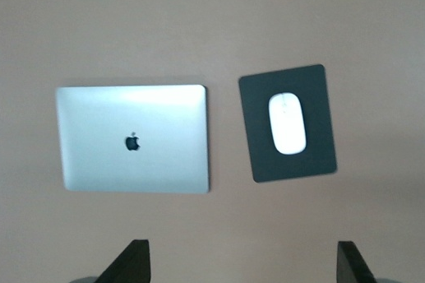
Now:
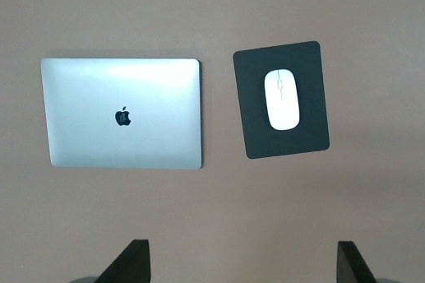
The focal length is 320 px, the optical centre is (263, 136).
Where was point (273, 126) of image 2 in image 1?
[279, 150]
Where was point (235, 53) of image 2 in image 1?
[241, 79]
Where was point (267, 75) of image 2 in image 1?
[272, 99]
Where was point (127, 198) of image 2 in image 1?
[137, 222]
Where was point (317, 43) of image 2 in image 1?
[322, 66]
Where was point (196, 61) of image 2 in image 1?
[202, 87]
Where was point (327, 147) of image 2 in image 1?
[335, 170]
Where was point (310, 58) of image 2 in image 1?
[315, 82]
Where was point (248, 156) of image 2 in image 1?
[255, 180]
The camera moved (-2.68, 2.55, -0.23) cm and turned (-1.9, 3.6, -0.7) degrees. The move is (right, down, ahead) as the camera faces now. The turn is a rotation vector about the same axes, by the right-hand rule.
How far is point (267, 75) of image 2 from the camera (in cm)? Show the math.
Same point in image 1: (272, 99)
Lens distortion: small
With the camera's turn undone = (272, 99) rotated by (1.9, -3.6, 0.7) degrees = (252, 88)
Shift in x = 252 - 267 = -15 px
Pixels from centre = 252 - 263 = -11 px
Depth = (focal length * move right - pixels from centre * move ahead) / shift = (320 * (-2.68) - (-11) * (-0.23)) / (-15) = (-857.6 - 2.53) / (-15) = -860.13 / (-15) = 57.3 cm
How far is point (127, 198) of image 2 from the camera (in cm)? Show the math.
Same point in image 1: (137, 222)
Lens distortion: small
With the camera's turn undone = (137, 222) rotated by (1.9, -3.6, 0.7) degrees = (113, 211)
Shift in x = 113 - 127 = -14 px
Pixels from centre = 113 - 263 = -150 px
Depth = (focal length * move right - pixels from centre * move ahead) / shift = (320 * (-2.68) - (-150) * (-0.23)) / (-14) = (-857.6 - 34.5) / (-14) = -892.1 / (-14) = 63.7 cm
